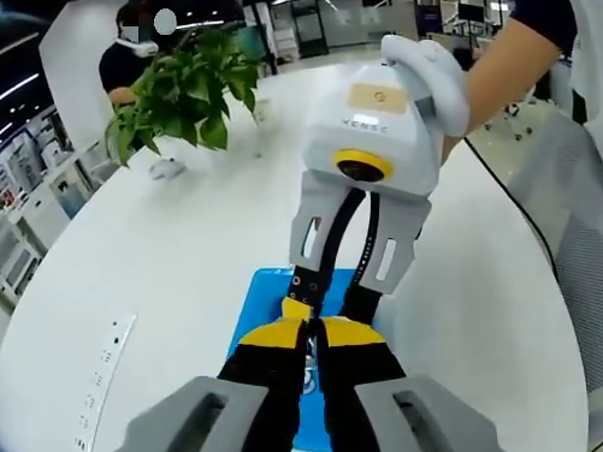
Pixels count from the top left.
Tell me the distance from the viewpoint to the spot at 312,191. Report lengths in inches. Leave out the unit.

6.6

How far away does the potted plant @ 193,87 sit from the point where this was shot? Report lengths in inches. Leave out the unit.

15.1

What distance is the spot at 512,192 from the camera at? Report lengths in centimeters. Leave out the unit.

32.2

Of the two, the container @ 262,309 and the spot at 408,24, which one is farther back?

spot at 408,24

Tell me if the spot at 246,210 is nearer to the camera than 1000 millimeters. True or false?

true

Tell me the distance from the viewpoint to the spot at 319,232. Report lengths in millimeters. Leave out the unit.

164

